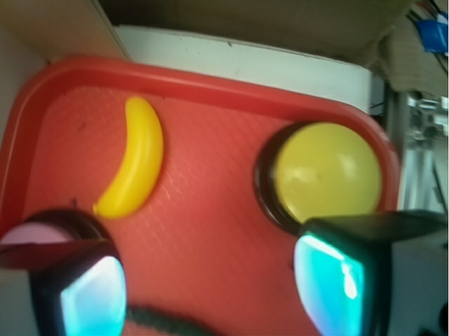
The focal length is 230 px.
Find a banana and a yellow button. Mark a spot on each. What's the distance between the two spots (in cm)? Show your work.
Banana: pixel (134, 164), depth ≈ 15.3 cm
Yellow button: pixel (325, 172), depth ≈ 13.7 cm
Offset in the image plane ≈ 12.0 cm
Depth offset = 15.3 - 13.7 = 1.6 cm
Total distance = √(offset in the image plane² + depth offset²) = √(12.0² + 1.6²) = 12.1 cm
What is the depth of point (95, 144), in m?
0.173
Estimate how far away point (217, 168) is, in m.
0.175
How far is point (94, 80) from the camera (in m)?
0.170
